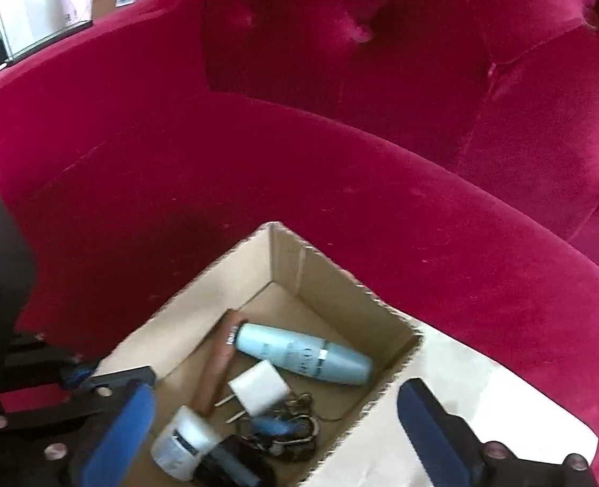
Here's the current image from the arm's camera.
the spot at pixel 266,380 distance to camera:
184 mm
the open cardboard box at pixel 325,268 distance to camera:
195 mm
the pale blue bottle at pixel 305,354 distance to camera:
191 mm
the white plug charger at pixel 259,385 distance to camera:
181 mm
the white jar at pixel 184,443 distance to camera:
150 mm
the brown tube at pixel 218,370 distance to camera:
196 mm
